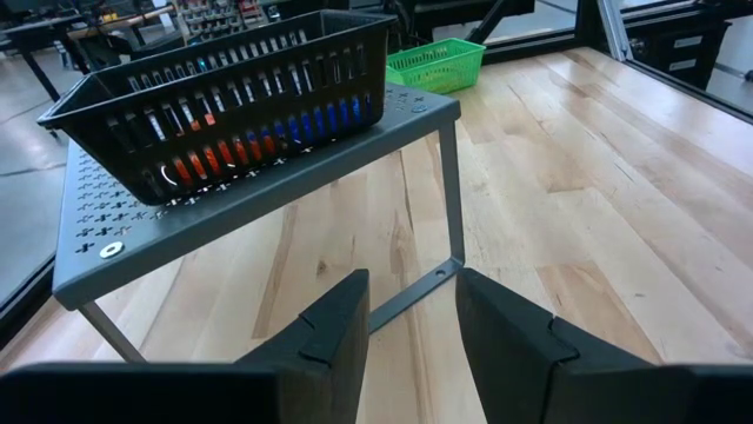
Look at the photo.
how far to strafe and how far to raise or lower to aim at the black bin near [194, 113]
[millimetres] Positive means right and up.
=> [-89, 41]
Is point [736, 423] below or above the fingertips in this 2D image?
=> below
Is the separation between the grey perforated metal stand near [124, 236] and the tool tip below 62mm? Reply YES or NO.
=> NO
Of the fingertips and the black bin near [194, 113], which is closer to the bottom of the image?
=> the fingertips
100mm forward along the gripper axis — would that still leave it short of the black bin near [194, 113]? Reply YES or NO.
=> NO
